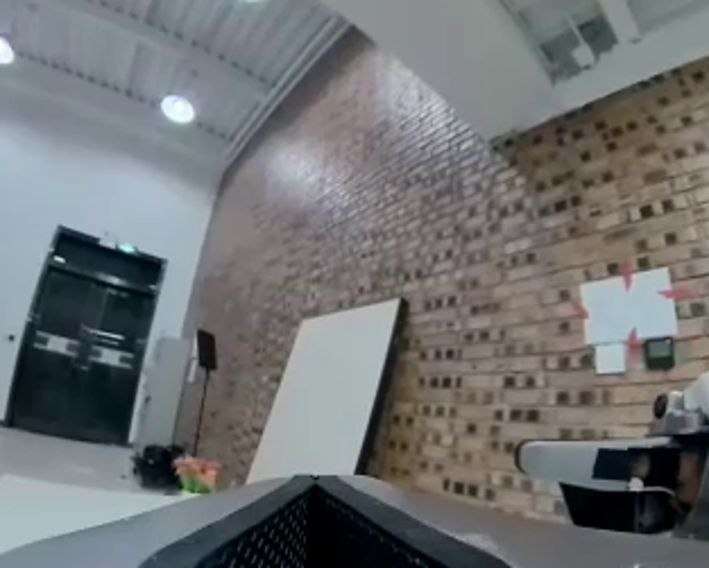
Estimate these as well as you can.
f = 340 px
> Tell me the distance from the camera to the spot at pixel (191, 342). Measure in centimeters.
It's roughly 469 cm from the lens.
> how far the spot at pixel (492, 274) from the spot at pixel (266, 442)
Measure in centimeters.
I'd say 158 cm.
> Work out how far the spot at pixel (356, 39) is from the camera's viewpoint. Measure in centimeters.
It's roughly 341 cm from the lens.
